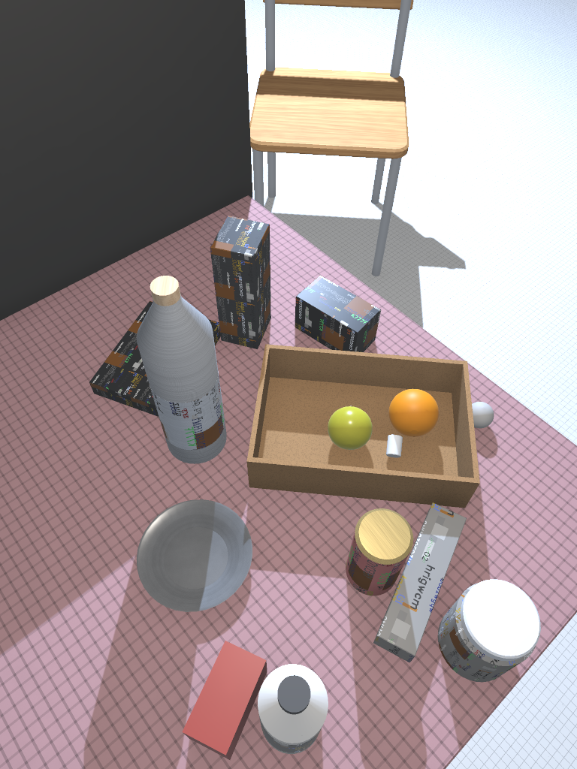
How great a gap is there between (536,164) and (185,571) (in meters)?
2.222

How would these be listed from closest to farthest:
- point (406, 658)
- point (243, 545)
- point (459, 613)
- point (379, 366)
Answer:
1. point (459, 613)
2. point (406, 658)
3. point (243, 545)
4. point (379, 366)

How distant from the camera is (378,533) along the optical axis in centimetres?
66.8

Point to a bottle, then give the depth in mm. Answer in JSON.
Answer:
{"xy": [292, 708], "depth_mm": 527}

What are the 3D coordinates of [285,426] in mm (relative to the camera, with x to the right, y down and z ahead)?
(-4, 64, 890)

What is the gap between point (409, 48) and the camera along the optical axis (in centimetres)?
289.7

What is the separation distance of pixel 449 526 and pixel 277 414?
297 millimetres

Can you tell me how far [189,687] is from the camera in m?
0.683

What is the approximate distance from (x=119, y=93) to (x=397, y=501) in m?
0.729

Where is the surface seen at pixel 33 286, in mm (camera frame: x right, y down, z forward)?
(-434, -167, 1012)

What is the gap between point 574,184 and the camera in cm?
226.6

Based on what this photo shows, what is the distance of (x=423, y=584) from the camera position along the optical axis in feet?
2.364

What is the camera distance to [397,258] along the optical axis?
2006 millimetres

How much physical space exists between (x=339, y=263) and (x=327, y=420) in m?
1.190

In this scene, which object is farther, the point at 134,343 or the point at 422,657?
the point at 134,343

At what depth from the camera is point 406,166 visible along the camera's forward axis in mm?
2320

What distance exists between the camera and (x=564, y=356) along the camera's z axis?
1.765 meters
